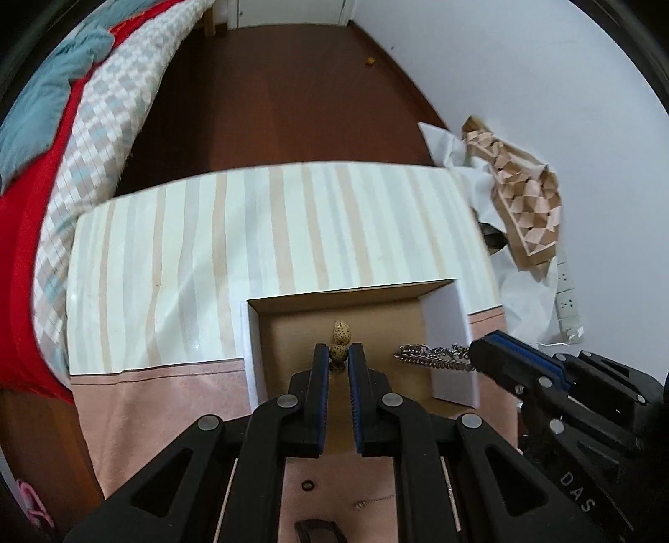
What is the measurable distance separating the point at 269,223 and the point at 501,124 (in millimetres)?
929

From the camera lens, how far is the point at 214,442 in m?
0.058

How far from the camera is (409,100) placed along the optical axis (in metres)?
1.063

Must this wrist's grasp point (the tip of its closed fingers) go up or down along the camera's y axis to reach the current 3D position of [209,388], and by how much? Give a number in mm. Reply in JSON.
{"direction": "down", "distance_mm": 66}

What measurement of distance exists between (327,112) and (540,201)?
88.4cm

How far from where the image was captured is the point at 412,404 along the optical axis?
0.252 feet

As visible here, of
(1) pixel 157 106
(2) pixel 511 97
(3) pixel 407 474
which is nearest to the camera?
(3) pixel 407 474

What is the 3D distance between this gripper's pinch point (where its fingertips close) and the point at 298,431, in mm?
62

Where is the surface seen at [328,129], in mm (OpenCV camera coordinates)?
(-32, -618, 893)

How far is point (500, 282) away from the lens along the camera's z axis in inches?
26.14

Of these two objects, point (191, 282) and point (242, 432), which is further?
point (191, 282)

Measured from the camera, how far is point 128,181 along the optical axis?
0.670m

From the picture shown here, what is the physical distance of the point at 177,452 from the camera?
0.051 m

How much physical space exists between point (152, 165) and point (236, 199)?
2.676 ft

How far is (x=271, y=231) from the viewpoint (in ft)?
0.856

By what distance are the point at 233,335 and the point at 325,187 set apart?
0.193 metres

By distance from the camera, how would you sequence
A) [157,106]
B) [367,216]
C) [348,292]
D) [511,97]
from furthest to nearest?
[157,106], [511,97], [367,216], [348,292]

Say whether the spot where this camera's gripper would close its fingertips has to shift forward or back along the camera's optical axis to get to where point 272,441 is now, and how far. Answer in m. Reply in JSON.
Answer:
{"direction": "back", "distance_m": 0.070}

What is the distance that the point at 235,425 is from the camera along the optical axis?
7.2 cm

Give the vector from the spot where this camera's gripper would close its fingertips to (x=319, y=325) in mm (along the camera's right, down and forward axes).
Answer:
(-16, 6, 115)

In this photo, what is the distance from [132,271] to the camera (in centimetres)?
21.7

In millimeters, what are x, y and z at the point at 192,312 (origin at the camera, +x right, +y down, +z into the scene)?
(-139, 28, 221)

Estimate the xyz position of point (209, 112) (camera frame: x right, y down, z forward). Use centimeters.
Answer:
(-54.1, -72.8, 81.3)

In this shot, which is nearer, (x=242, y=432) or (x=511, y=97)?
(x=242, y=432)

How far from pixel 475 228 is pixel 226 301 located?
332 mm

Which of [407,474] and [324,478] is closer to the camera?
[407,474]

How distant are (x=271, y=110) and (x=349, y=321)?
1.021 meters
